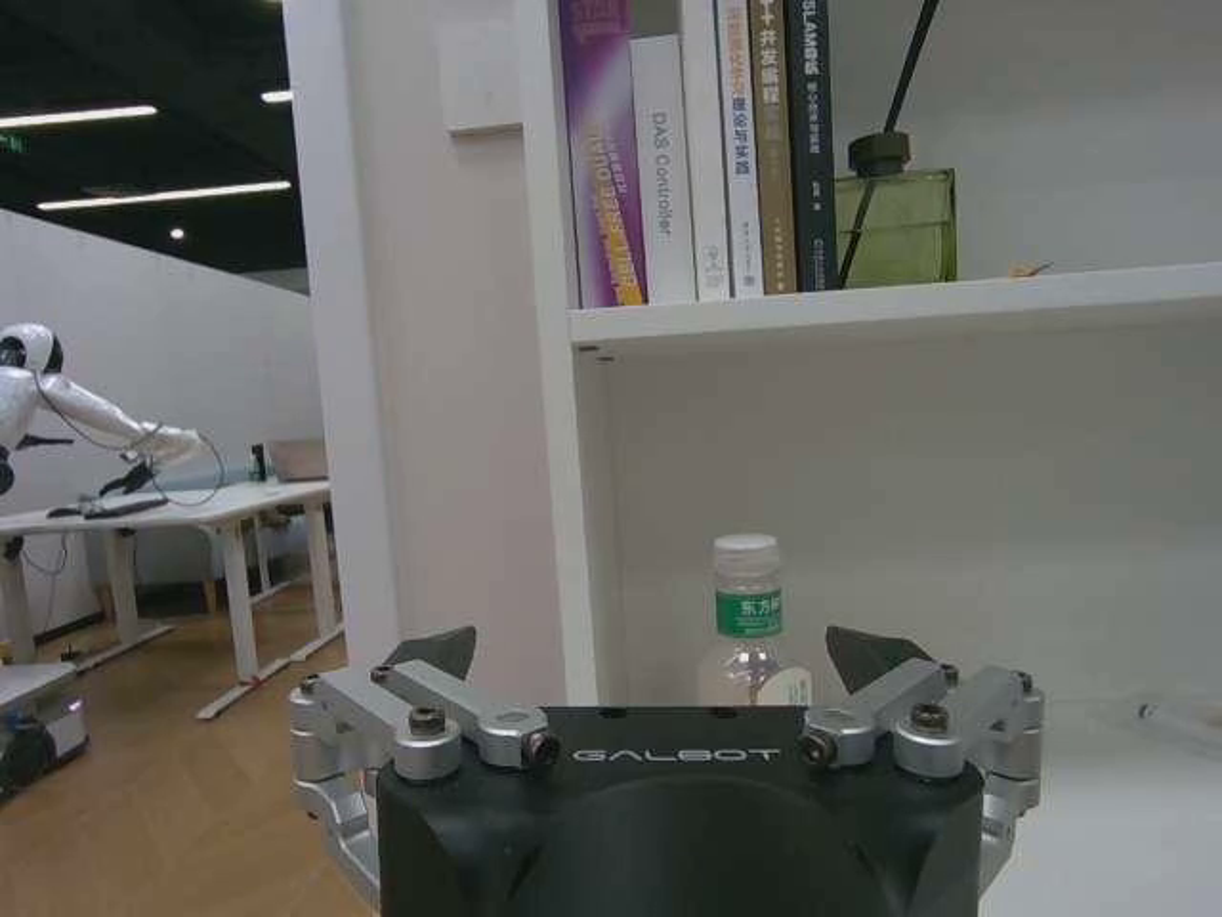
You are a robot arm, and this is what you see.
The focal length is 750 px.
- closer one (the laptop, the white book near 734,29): the white book
